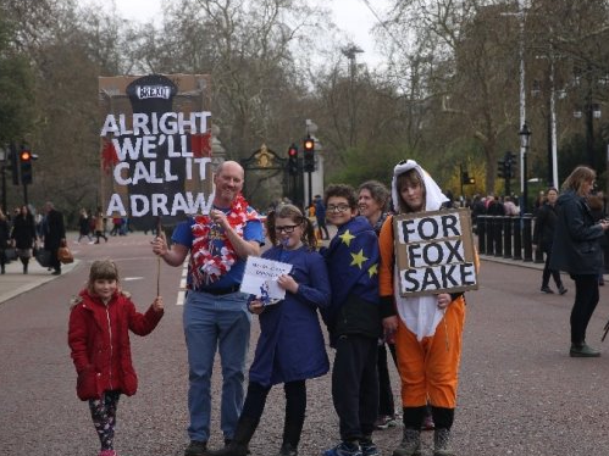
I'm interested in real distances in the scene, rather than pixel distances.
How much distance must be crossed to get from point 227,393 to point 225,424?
0.61 ft

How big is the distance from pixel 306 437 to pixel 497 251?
27175 mm

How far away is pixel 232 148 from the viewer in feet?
256

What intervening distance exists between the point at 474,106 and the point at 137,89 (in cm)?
4791

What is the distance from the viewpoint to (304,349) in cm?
701

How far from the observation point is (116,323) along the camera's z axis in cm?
729

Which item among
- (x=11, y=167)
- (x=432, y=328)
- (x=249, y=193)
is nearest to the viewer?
(x=432, y=328)

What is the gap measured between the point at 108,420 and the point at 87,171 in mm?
72534

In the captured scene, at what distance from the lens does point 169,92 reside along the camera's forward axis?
8823mm

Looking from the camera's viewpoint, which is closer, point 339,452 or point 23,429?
point 339,452

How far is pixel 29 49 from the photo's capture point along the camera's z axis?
4634 centimetres

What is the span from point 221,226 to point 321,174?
7189 centimetres

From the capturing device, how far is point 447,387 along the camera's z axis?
7.04m

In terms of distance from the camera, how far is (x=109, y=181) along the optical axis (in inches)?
355

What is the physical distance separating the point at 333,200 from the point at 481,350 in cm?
538

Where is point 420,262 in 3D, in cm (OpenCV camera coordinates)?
(64, 19, 705)

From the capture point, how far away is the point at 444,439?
7.05m

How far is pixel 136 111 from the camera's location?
8.77 metres

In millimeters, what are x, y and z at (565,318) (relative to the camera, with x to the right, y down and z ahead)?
(3162, 1101, 15440)

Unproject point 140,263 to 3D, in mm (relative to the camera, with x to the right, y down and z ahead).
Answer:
(-4647, 1024, 36504)

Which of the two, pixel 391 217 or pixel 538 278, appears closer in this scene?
pixel 391 217

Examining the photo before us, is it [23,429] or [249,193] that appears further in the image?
[249,193]

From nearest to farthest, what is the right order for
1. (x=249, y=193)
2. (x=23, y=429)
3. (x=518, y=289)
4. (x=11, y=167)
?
(x=23, y=429) → (x=518, y=289) → (x=11, y=167) → (x=249, y=193)
